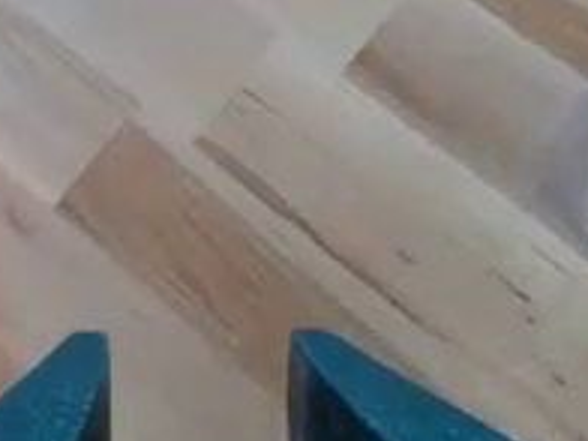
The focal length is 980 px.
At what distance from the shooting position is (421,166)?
1.015 feet

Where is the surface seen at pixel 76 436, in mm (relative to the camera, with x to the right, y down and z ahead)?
(-17, 17, 76)

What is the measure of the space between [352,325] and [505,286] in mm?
46

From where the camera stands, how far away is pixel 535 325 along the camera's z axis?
0.996ft

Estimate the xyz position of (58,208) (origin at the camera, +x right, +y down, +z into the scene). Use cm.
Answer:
(-7.6, -0.4, 30.6)

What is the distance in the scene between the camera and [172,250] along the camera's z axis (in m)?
0.305

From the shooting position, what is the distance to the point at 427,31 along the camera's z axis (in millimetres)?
315

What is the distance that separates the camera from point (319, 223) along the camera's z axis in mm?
307

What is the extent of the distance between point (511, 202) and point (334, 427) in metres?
0.227

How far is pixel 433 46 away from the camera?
1.032ft

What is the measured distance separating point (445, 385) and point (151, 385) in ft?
0.287

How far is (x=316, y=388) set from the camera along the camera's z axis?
0.094 metres

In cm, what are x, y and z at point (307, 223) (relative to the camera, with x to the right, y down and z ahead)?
(0.3, 0.1, 30.7)

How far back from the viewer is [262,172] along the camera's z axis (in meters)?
0.309

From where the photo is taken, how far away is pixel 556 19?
0.316m
